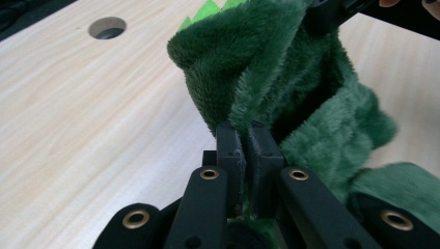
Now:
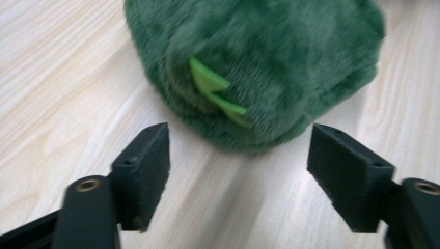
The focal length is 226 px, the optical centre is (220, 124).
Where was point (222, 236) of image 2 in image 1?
out of view
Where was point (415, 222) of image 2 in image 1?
on the gripper
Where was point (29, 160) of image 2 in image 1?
out of view
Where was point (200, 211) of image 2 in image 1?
out of view
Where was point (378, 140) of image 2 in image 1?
out of view
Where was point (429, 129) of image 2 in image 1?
out of view
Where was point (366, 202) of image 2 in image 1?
on the gripper
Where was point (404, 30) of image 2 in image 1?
out of view
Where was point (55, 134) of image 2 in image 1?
out of view
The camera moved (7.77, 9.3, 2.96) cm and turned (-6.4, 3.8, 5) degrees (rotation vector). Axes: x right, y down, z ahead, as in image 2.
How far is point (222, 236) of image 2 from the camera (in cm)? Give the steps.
In image 1: out of view, so can't triangulate
Depth by eye ≈ 12.4 cm
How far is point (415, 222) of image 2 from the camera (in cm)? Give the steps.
In image 1: it moves with the camera, so can't triangulate
Depth by eye ≈ 5.2 cm
